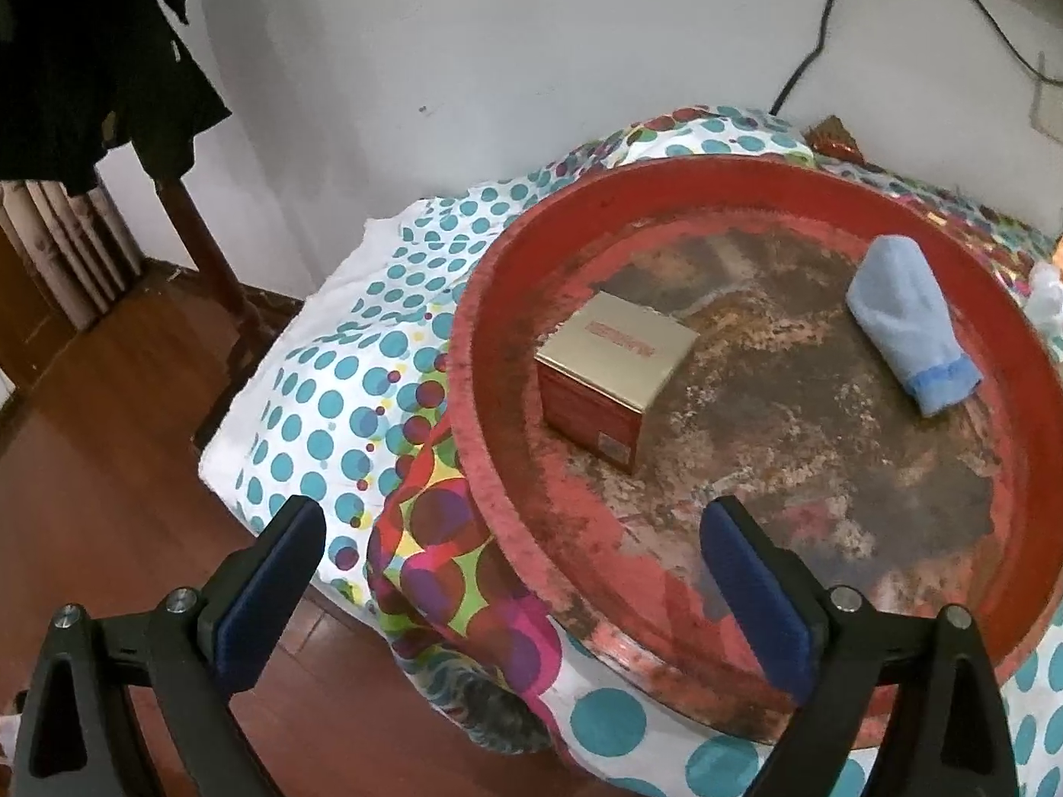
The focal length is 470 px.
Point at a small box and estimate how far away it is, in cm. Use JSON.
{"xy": [600, 370], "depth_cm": 15.4}
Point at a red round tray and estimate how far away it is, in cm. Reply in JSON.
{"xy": [782, 412], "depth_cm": 18.2}
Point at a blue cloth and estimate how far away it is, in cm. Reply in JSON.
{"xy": [897, 302], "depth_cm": 17.4}
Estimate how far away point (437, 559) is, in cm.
16.3
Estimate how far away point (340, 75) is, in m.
0.580
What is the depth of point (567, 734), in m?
0.117
